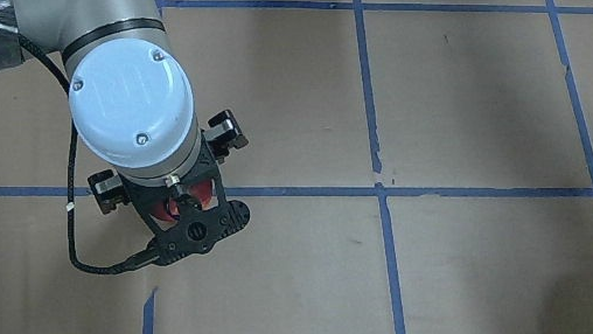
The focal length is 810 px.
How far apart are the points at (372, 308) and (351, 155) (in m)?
0.164
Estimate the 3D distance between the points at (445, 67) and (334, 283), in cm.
29.3
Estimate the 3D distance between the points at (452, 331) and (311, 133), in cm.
24.6
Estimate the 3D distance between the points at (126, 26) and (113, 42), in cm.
2.8
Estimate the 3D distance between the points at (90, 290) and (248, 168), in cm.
20.4
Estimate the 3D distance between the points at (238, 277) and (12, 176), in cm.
25.9
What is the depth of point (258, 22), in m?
0.960
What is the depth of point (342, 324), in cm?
79.3
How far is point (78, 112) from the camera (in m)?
0.506
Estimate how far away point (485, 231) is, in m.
0.850
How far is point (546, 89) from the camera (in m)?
0.939
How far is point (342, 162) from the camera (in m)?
0.876
